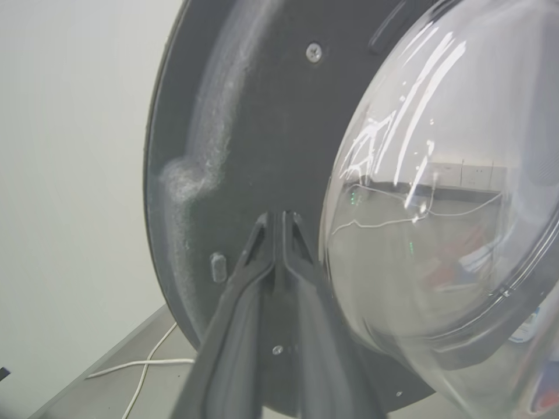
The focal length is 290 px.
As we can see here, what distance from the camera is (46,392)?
0.713 m

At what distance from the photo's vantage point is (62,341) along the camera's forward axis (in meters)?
0.687

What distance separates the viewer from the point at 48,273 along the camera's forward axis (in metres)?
0.605

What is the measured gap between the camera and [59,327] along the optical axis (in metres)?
0.668

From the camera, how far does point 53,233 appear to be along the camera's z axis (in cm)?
57.6

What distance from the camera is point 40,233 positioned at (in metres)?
0.563

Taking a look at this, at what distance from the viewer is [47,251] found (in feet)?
1.918

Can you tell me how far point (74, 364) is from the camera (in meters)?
0.731

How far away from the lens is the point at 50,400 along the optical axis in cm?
72.2
